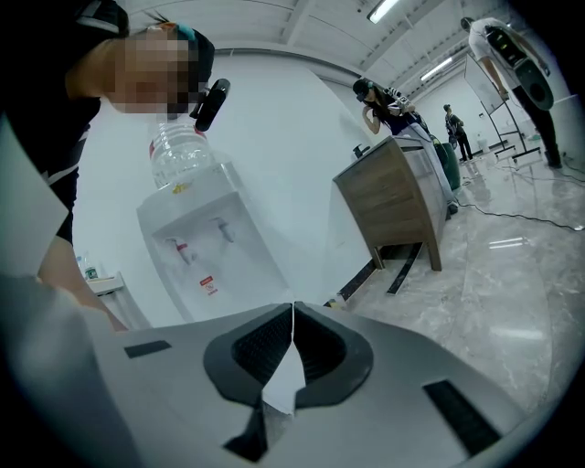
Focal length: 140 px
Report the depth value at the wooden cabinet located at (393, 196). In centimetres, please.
It's 61.7 centimeters away.
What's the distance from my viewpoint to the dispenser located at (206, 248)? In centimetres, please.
About 31.4 centimeters from the camera.
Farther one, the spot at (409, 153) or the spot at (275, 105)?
That's the spot at (275, 105).
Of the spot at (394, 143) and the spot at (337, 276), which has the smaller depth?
the spot at (394, 143)
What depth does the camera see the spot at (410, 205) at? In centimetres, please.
55.5 centimeters or so.
